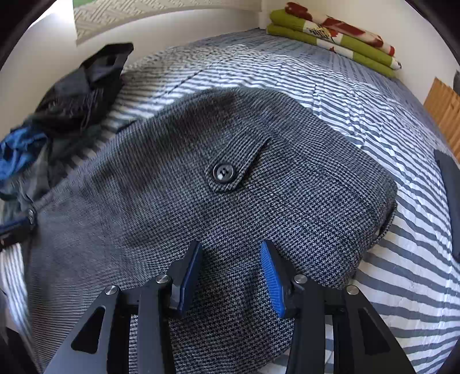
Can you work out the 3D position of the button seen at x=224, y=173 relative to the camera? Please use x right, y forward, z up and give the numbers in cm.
(-0.4, 13.3, 2.0)

